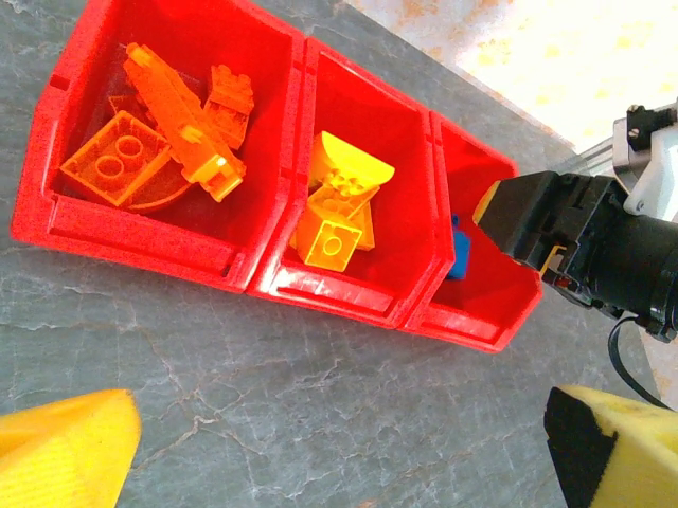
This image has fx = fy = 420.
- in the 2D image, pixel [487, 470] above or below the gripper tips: below
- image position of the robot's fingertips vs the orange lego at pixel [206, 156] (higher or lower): lower
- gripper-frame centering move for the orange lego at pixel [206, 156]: 7.1 centimetres to the left; 2.3 centimetres up
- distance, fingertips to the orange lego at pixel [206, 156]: 16.8 centimetres
